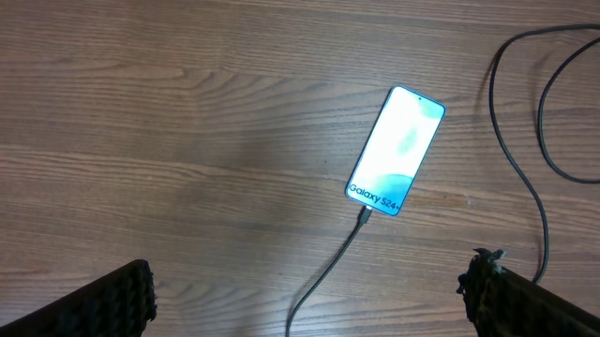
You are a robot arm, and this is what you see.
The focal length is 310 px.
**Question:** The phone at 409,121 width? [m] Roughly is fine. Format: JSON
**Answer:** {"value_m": 0.07}

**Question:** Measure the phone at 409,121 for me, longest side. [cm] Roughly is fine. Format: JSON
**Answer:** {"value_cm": 16}

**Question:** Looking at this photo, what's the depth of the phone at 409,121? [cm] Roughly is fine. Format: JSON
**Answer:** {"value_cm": 39}

